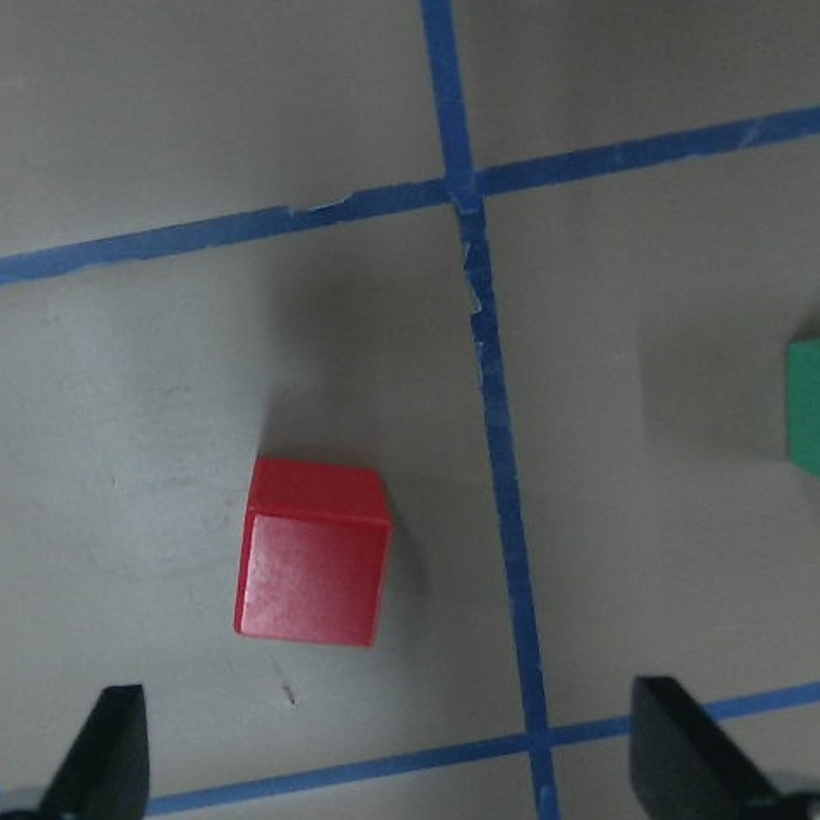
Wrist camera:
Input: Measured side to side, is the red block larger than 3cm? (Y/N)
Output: Y.
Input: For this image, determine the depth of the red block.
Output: About 26.2cm.
